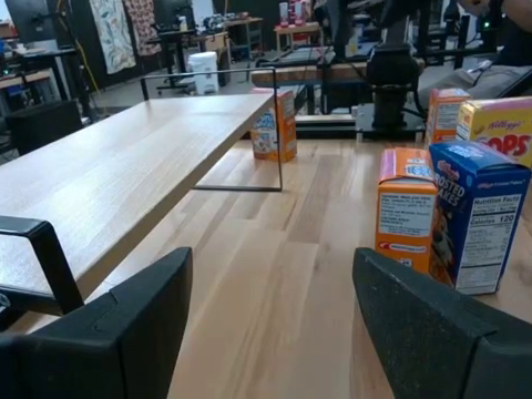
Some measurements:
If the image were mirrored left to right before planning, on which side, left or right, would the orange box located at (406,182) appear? left
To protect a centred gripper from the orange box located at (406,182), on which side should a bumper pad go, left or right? right
